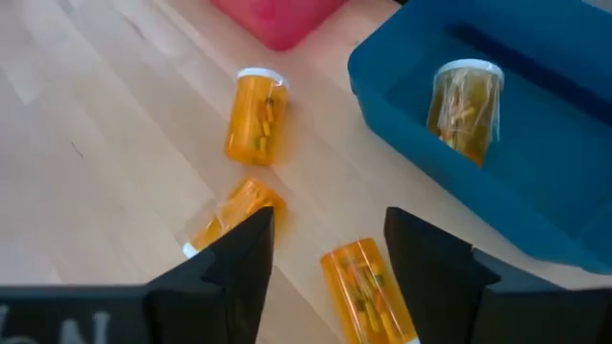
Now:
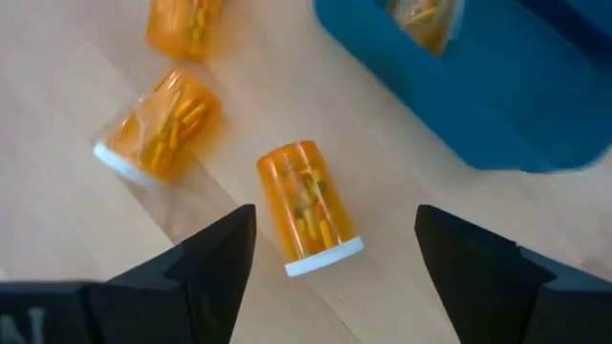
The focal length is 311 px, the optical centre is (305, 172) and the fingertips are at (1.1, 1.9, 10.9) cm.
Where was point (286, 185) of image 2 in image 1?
[347, 278]
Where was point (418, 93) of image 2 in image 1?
[466, 191]
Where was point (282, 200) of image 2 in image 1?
[344, 292]
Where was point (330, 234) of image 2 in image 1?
[393, 330]
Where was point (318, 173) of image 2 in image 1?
[377, 267]
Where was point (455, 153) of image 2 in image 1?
[512, 243]
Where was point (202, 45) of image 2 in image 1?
[267, 151]
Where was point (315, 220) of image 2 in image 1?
[376, 312]
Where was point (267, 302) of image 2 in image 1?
out of view
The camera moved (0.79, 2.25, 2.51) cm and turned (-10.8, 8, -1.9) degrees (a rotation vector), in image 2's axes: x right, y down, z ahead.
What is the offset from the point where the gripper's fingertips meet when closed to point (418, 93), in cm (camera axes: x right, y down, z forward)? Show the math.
Same point in image 1: (466, 191)
Lens distortion: small
With the camera's turn undone = (466, 191) rotated by (10.8, -8, 1.9) degrees = (415, 137)
Shift in y = 137 - 93 = 44 px
Pixels from centre = 137 - 172 = -35 px
Depth = (focal length * move down - pixels from centre * move ahead) / shift = (311 * 2.25 - (-35) * 2.51) / 44 = (699.75 - (-87.85)) / 44 = 787.6 / 44 = 17.9 cm
Right of the camera = (x - centre x) * depth / focal length = (418 - 305) * 17.9 / 311 = 6.5 cm
Down from the camera = (y - centre y) * depth / focal length = (93 - 172) * 17.9 / 311 = -4.5 cm
From the fingertips = (right, down, depth) - fingertips = (6.5, -4.5, 17.9) - (1.1, 1.9, 10.9) = (5.4, -6.4, 7.0) cm
Between the fingers? no
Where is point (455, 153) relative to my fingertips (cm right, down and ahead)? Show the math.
Same point in image 1: (512, 243)
Lens distortion: small
With the camera's turn undone = (512, 243) rotated by (10.8, -8, 1.9) degrees = (449, 186)
Shift in y = 186 - 153 = 33 px
Pixels from centre = 186 - 172 = 14 px
Depth = (focal length * move down - pixels from centre * move ahead) / shift = (311 * 2.25 - 14 * 2.51) / 33 = (699.75 - 35.14) / 33 = 664.61 / 33 = 20.1 cm
Right of the camera = (x - centre x) * depth / focal length = (455 - 305) * 20.1 / 311 = 9.7 cm
Down from the camera = (y - centre y) * depth / focal length = (153 - 172) * 20.1 / 311 = -1.2 cm
From the fingertips = (right, down, depth) - fingertips = (9.7, -1.2, 20.1) - (1.1, 1.9, 10.9) = (8.6, -3.1, 9.2) cm
Between the fingers? no
